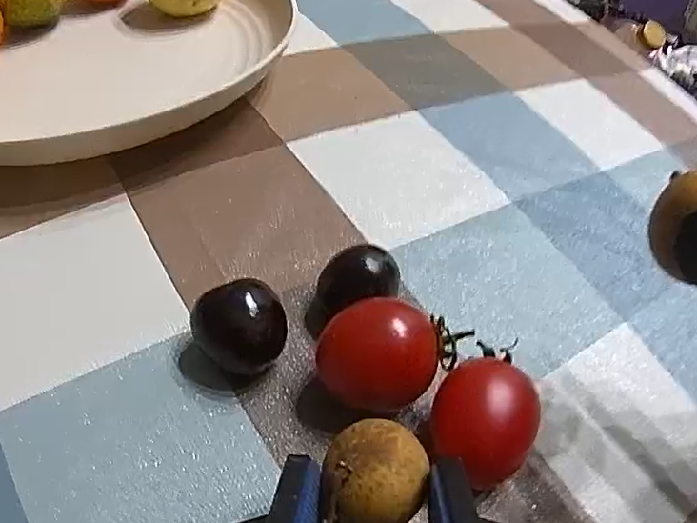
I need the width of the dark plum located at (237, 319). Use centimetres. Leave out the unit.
2.9
